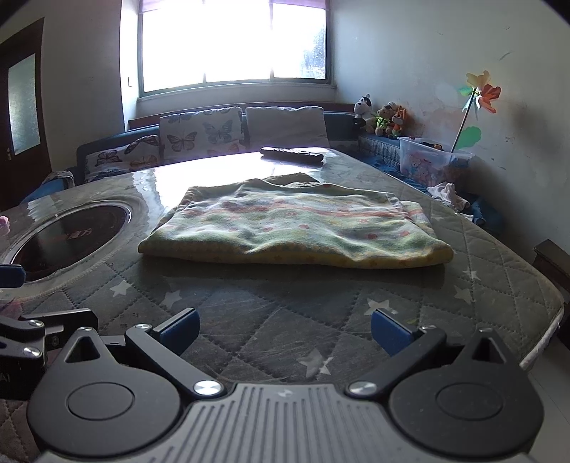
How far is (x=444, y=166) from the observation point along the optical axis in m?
1.162

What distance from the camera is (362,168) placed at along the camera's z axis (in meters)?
0.518

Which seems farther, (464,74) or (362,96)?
(362,96)

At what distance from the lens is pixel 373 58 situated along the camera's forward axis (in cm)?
175.2

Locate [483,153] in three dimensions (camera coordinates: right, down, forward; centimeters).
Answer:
(109.7, -51.9, 109.5)

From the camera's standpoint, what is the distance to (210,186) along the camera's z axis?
13.72 inches

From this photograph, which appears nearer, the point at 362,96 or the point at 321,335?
the point at 321,335

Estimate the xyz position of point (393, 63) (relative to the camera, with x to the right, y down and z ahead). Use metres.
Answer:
(0.831, -1.415, 1.561)

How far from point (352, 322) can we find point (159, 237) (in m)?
0.190

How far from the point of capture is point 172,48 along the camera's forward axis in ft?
6.307

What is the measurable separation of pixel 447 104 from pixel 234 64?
6.779 feet

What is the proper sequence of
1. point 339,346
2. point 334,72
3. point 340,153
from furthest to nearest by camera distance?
point 334,72, point 340,153, point 339,346

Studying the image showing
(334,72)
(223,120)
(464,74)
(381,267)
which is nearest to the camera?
(381,267)

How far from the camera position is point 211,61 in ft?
6.991

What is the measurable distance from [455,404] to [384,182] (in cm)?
44.3

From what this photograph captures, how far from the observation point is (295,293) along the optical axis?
0.674 ft

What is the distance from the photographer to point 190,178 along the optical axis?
480 millimetres

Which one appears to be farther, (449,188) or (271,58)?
(271,58)

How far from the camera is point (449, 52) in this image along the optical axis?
104.7 cm

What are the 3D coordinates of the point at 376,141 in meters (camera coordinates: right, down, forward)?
(0.670, -0.776, 1.768)

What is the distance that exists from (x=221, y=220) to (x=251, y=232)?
0.140 feet

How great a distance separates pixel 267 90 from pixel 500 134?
2.150 meters

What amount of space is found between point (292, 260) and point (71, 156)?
229.4 cm
